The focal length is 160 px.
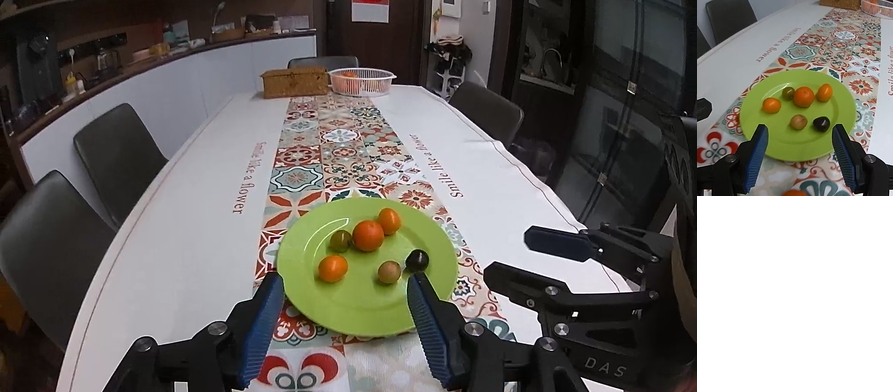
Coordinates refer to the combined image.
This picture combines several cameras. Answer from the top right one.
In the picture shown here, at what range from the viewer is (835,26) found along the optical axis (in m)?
0.611

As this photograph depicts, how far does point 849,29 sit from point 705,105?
24.88 inches

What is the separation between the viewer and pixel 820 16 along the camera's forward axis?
28.34 inches

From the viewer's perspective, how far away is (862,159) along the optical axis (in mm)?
79

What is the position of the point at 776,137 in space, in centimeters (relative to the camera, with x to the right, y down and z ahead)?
(-3.1, 6.8, 26.5)

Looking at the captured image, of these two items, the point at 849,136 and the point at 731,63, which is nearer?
the point at 849,136

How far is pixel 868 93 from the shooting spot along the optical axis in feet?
1.095

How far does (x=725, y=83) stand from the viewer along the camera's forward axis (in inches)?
15.40

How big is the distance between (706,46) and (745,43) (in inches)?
17.38

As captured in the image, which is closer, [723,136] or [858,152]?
[858,152]

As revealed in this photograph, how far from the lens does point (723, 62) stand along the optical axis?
0.468 m

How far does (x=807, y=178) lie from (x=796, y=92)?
15.9 centimetres

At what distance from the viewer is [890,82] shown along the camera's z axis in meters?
0.351

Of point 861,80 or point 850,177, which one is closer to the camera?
point 850,177

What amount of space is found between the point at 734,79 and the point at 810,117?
0.233 m

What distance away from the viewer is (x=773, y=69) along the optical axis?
0.421 meters

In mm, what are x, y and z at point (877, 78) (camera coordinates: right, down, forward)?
(211, -46, 366)
